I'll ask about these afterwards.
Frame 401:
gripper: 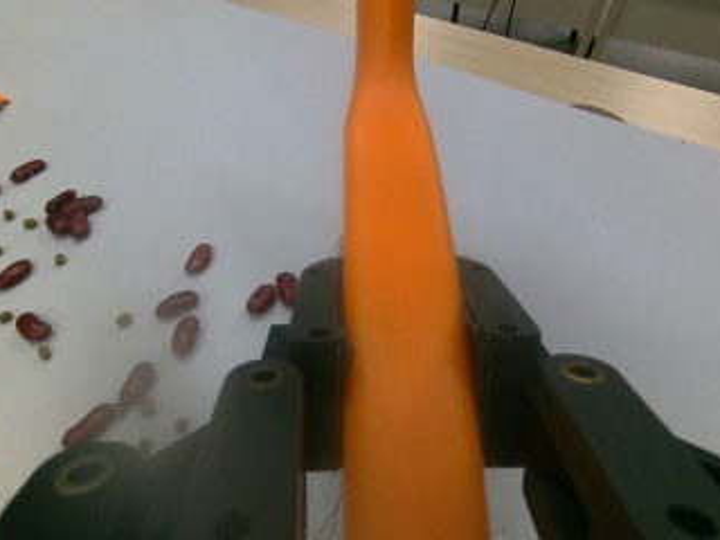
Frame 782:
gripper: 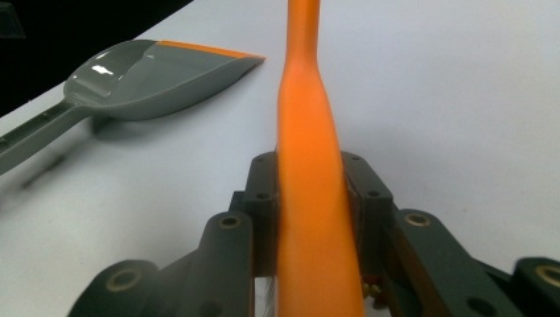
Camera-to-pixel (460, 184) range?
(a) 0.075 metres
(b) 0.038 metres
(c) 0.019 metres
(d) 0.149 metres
d
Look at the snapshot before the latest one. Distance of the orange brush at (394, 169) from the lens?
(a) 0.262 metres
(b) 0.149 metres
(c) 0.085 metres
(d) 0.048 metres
c
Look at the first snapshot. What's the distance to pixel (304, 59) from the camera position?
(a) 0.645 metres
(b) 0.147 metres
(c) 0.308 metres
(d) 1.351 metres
c
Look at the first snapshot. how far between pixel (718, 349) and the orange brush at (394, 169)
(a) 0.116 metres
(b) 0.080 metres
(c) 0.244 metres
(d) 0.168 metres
d
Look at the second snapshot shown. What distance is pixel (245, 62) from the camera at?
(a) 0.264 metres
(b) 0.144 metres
a
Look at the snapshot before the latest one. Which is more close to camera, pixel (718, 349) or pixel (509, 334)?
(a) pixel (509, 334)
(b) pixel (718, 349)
a
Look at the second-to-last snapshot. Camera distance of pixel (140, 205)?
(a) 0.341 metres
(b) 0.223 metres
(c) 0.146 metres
b
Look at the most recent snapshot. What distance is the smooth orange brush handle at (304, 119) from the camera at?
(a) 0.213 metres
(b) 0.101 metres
b
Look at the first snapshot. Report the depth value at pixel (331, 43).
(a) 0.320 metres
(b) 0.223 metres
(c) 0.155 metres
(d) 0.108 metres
a
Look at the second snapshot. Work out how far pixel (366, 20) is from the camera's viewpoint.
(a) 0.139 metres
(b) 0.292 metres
b
